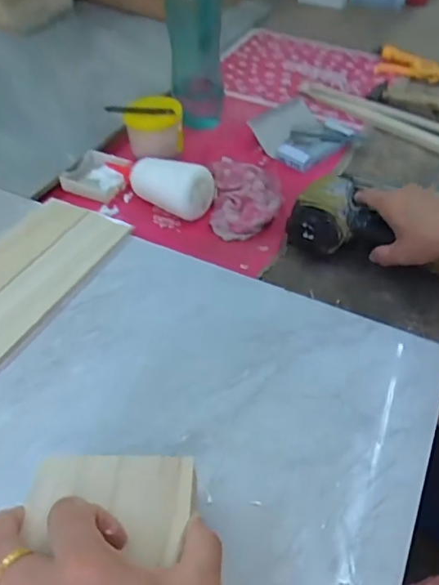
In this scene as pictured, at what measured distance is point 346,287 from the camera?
523 millimetres

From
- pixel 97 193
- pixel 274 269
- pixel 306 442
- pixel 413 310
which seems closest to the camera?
pixel 306 442

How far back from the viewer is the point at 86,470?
1.035 ft

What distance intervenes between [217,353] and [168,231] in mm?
209

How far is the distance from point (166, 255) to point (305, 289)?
156 millimetres

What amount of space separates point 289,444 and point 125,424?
13.7 cm

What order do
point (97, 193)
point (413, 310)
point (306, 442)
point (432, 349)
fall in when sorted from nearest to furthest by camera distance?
point (306, 442) < point (432, 349) < point (413, 310) < point (97, 193)

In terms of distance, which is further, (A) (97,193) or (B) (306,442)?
(A) (97,193)

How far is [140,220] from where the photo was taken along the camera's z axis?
0.623 meters

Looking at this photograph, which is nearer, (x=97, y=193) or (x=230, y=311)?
(x=230, y=311)

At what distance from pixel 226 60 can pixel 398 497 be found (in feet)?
2.797

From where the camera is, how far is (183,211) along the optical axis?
0.601 m

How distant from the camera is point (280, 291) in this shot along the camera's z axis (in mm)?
506

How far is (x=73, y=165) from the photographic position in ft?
2.204

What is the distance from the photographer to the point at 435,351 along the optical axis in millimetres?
452

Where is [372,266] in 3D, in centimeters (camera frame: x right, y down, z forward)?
(16.8, -2.8, 52.9)

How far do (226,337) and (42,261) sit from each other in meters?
0.217

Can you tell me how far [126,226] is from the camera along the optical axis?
1.854 ft

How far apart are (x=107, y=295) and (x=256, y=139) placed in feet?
1.164

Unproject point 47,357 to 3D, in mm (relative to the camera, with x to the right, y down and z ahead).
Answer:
(-153, 58, 445)

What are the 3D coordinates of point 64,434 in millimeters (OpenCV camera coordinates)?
(-125, 116, 403)

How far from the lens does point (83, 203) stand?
64.9 centimetres

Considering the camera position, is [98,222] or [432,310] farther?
[98,222]
